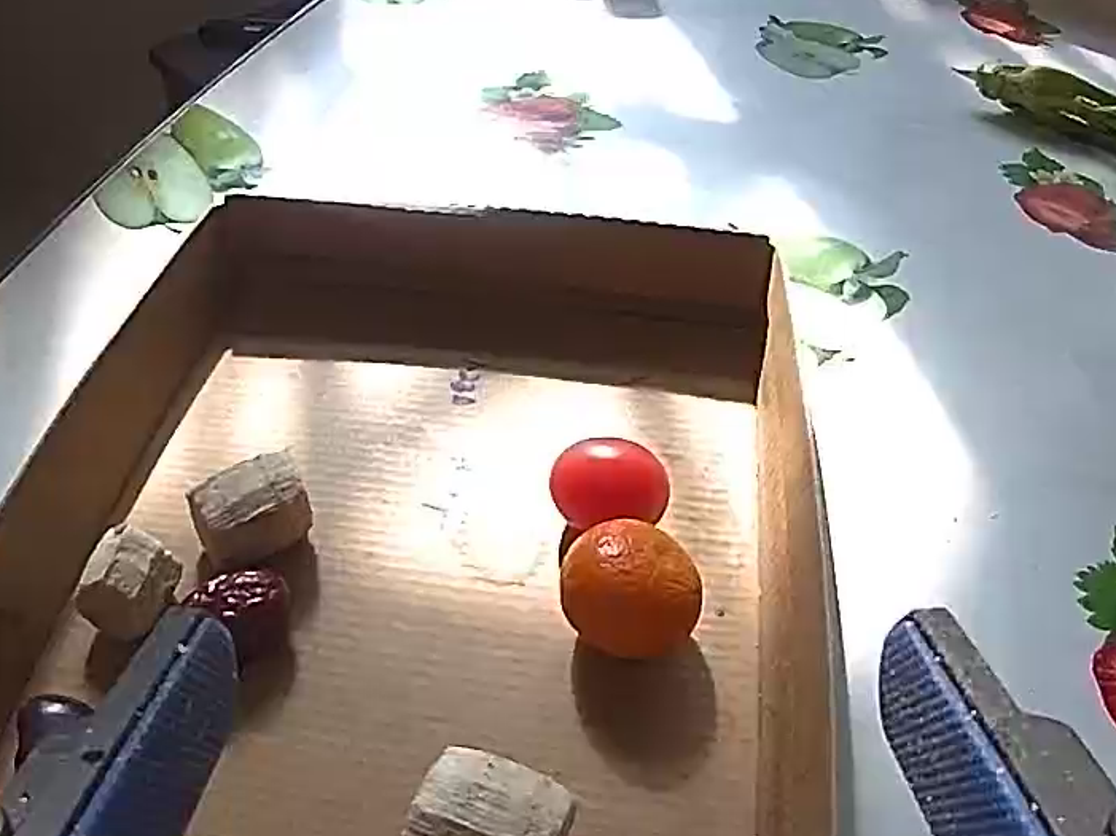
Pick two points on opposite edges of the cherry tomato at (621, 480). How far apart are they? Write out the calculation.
Physical span ≈ 3.2 cm
Endpoints: (549, 489), (668, 475)
Span in the image = √((668 − 549)² + (489 − 475)²) = 120 px
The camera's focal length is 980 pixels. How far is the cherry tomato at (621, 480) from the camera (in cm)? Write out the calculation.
Distance = focal length × physical span / span in the image = 980 × 3.2 / 120 = 26.1 cm
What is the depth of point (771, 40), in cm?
56.0
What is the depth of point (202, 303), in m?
0.337
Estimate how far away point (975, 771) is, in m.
0.086
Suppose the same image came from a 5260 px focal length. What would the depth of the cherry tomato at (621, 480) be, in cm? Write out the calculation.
Distance = focal length × physical span / span in the image = 5260 × 3.2 / 120 = 140.3 cm
